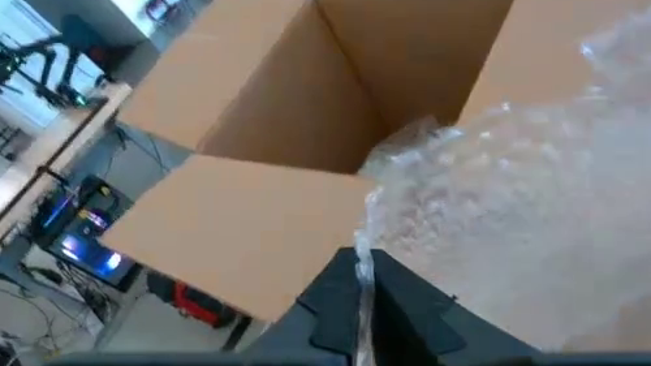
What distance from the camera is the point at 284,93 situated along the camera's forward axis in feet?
1.643

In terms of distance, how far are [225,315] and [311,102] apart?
1520 millimetres

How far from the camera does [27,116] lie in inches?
114.49

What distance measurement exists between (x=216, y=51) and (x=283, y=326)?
483 millimetres

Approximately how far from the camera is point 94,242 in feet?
7.726

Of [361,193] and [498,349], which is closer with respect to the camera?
[498,349]

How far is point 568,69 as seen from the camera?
0.276 m

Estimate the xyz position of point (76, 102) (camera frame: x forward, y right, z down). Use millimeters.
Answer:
(2489, -1471, -475)

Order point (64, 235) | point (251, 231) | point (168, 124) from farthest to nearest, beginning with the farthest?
point (64, 235)
point (168, 124)
point (251, 231)

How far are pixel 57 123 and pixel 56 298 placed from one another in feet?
3.509

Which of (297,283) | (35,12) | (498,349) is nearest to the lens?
(498,349)

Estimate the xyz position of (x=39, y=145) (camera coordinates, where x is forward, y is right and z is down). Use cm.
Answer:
(236.4, -161.0, -21.2)

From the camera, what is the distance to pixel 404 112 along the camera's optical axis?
61.1cm

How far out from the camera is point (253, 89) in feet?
1.528

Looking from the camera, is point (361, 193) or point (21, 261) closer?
point (361, 193)

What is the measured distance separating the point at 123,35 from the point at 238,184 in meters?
3.938

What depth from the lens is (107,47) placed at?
3685mm

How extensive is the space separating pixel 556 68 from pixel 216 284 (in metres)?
0.265

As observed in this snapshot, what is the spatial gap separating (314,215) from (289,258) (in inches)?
1.42

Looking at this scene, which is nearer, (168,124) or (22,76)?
(168,124)

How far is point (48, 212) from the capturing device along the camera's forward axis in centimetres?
232.3

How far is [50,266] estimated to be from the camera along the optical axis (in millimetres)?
2457

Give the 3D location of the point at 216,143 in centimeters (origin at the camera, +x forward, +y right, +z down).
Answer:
(44.0, -11.3, -4.0)
